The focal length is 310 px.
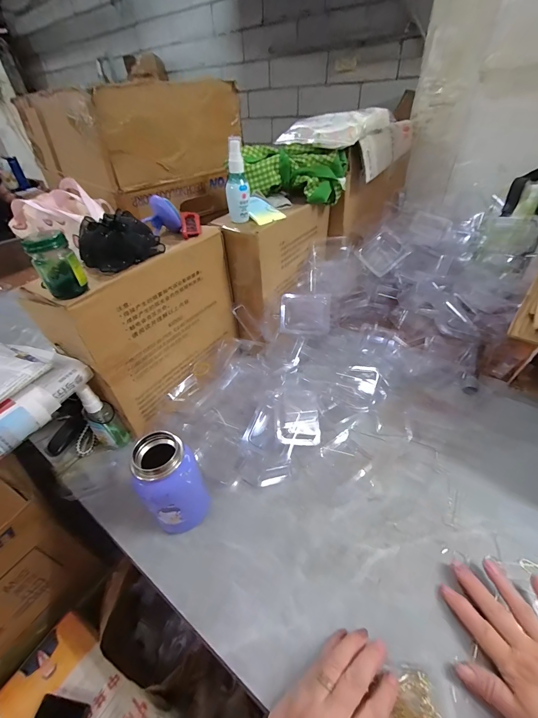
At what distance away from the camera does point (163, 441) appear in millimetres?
364

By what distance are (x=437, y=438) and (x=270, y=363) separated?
12.39 inches

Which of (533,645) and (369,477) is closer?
(533,645)

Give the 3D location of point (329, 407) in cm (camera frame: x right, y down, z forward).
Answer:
(10.8, 8.7, 55.2)

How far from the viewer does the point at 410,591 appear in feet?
1.153

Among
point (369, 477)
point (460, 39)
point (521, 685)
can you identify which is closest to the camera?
point (521, 685)

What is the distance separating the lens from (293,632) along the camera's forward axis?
33.2 cm

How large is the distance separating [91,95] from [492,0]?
808mm

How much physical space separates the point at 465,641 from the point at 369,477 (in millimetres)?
192

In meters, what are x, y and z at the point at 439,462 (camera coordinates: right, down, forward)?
(0.267, 0.161, 0.484)

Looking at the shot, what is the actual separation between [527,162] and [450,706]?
3.263 feet

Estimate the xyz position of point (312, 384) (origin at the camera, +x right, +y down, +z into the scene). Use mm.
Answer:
(83, 48, 591)

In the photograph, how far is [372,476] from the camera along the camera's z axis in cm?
46.5

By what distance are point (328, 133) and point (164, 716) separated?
1.005m

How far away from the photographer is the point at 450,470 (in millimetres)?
472

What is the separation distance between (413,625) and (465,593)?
2.76 inches

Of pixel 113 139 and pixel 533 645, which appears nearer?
pixel 533 645

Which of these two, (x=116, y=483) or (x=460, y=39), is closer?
(x=116, y=483)

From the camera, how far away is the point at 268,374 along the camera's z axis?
58.2cm

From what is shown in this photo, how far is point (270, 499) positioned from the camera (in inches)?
17.48

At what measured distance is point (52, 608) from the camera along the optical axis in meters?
0.588

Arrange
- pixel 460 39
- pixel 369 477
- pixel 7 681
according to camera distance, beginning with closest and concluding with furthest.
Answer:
pixel 369 477, pixel 7 681, pixel 460 39

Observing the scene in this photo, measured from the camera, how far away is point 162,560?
38.3 cm
